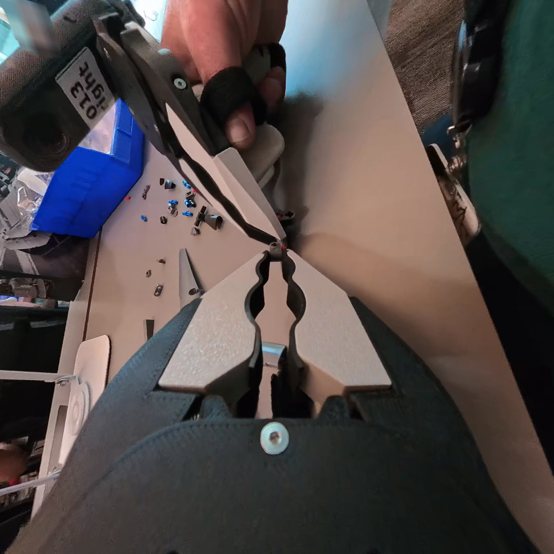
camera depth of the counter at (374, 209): 139 millimetres
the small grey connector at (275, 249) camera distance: 139 millimetres
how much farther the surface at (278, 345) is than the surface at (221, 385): 99 millimetres
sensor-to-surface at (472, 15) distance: 69 millimetres
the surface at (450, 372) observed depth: 104 millimetres
